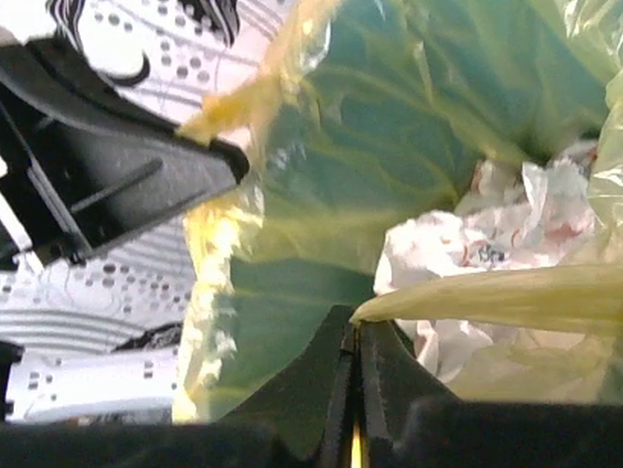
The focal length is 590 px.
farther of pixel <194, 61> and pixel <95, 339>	pixel <95, 339>
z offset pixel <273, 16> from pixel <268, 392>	70.2 cm
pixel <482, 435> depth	3.3 cm
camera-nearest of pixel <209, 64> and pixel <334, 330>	pixel <334, 330>
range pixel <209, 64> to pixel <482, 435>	80.4 cm
